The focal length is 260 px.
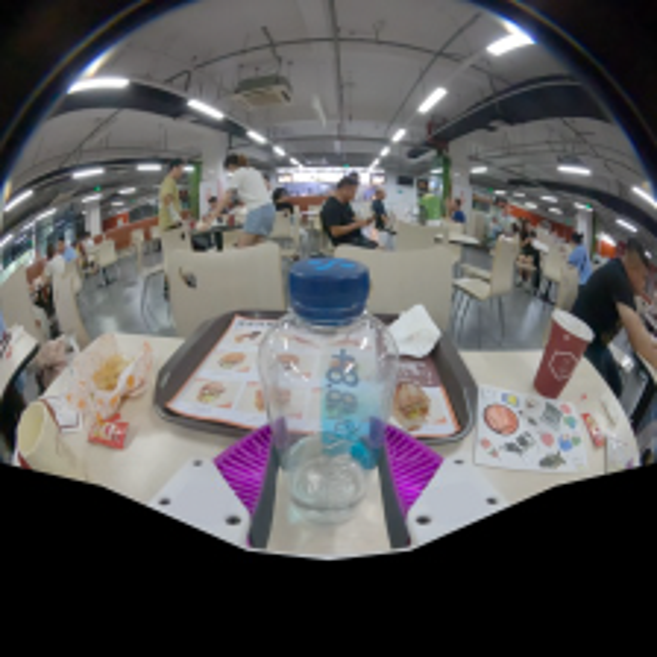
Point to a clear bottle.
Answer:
[327, 382]

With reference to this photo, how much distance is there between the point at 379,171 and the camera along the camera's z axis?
6253 mm

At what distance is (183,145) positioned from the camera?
4793 millimetres

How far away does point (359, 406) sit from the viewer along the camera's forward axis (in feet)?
0.287

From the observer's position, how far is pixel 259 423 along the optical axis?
0.871 ft

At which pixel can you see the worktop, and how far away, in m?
[177,456], 0.217 m

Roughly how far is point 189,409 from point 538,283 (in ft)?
15.649

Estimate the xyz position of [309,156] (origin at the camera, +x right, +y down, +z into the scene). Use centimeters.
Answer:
(-59.8, -492.1, 620.4)

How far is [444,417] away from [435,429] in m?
0.025

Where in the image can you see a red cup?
(564, 356)

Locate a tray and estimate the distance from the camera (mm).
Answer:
(180, 373), 323 mm

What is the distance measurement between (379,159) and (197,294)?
7.405 meters

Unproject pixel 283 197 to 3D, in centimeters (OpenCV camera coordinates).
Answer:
(-65.0, -178.3, 318.2)

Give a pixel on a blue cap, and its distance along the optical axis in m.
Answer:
(329,288), 0.083 m

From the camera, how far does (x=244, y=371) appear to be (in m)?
0.349

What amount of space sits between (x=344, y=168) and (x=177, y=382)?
763.5 centimetres

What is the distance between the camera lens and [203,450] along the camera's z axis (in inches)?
9.11

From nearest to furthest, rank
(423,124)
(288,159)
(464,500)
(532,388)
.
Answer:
(464,500), (532,388), (423,124), (288,159)

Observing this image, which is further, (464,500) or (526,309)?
(526,309)

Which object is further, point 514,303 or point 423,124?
point 423,124

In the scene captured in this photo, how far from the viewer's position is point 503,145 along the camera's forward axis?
12.527 feet

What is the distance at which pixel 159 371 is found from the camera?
0.304 m
